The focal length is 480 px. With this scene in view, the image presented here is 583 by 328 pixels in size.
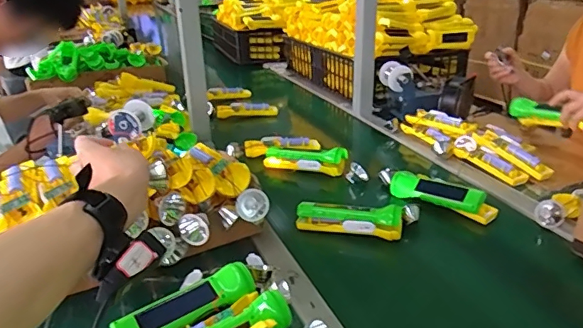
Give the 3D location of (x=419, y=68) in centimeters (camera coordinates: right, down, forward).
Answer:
(36.6, -27.4, 135.5)

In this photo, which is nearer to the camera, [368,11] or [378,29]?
[368,11]

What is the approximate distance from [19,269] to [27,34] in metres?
0.91

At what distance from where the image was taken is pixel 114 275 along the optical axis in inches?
16.42

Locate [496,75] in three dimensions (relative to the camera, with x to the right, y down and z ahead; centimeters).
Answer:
(52.0, -22.6, 119.5)

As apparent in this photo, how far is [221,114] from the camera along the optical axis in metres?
1.30

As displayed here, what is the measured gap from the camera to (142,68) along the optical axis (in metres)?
1.51

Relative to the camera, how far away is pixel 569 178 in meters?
0.87

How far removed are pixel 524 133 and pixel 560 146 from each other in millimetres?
89

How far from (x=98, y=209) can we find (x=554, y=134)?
3.361ft

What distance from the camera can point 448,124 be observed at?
1048 mm

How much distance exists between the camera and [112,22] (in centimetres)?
239.4

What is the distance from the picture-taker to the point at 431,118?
1.08 meters

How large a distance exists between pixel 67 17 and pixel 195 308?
0.85 meters

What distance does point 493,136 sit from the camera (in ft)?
3.19

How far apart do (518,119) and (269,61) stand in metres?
1.07

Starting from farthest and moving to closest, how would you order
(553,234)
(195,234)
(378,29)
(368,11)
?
(378,29) → (368,11) → (553,234) → (195,234)

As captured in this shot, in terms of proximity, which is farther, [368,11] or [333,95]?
[333,95]

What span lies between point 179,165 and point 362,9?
0.68 metres

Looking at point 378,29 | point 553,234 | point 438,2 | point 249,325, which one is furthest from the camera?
point 438,2

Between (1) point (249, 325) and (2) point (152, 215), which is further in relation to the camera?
(2) point (152, 215)

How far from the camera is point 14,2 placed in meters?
1.02

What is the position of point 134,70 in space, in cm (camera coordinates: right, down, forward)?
(-48.7, -29.2, 149.9)
